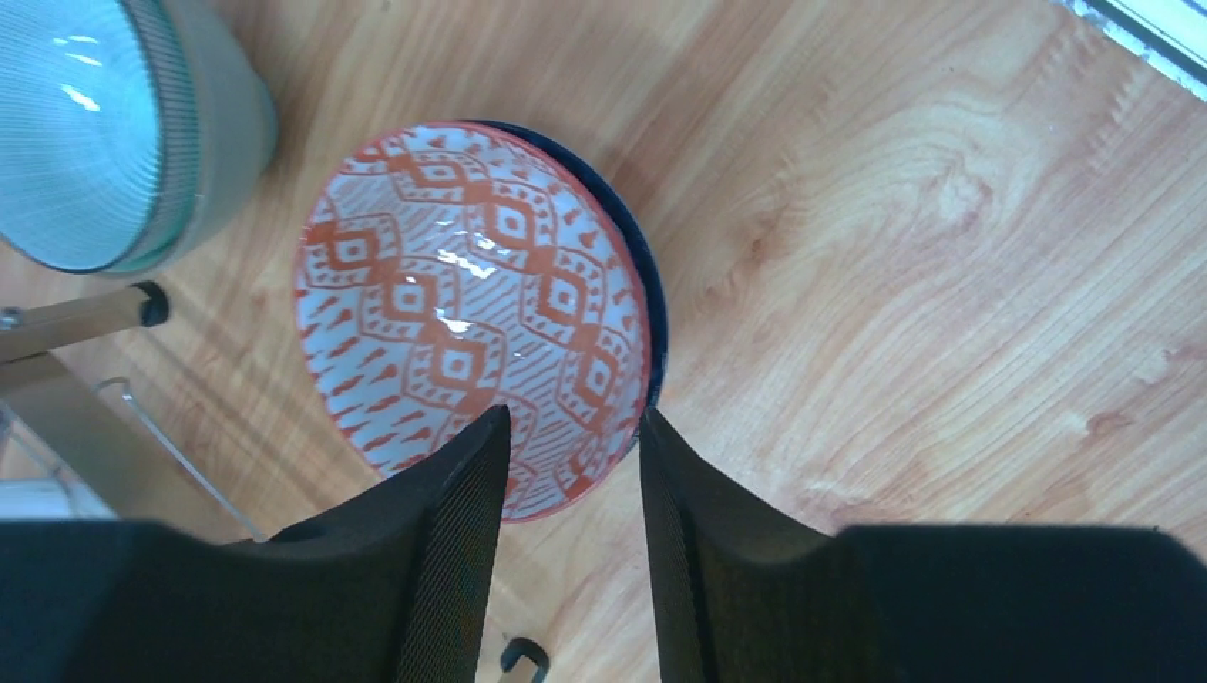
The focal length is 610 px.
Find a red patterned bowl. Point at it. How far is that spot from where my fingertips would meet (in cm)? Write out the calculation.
Where the fingertips would meet: pixel (573, 418), depth ≈ 14.9 cm
Red patterned bowl: pixel (476, 309), depth ≈ 20.3 cm
Forward = object depth - fingertip depth = 20.3 - 14.9 = 5.4 cm
Right of the fingertips ≈ -3.4 cm
Down from the fingertips ≈ -2.9 cm
Straight-line distance = √(forward² + right² + down²) = √(5.4² + (-3.4)² + (-2.9)²) = 7.0 cm
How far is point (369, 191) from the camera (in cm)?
18.3
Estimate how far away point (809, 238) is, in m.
0.202
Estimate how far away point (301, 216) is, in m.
0.269
